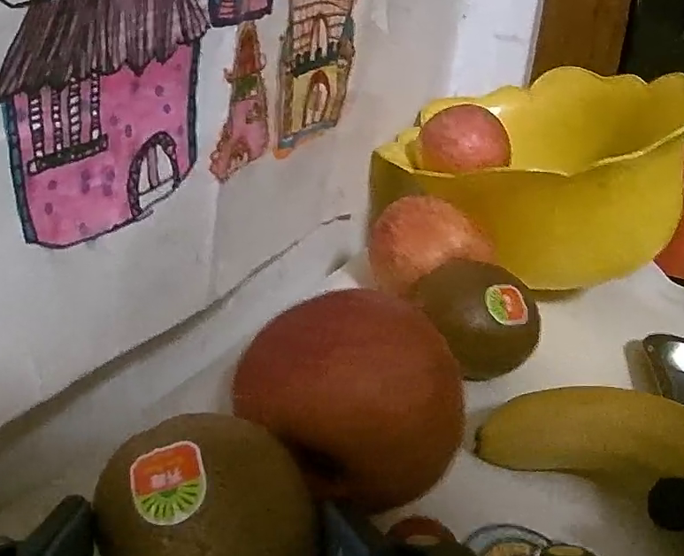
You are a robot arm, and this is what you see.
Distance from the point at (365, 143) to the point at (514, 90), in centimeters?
The distance is about 18.6 cm.
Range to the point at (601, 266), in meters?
0.375 m or so.
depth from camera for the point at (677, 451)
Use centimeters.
Depth: 21.6 cm.
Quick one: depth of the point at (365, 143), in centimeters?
Approximately 38.7 cm.
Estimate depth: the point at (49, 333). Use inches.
Roughly 6.4 in from the viewpoint.
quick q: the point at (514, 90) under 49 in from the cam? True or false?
true
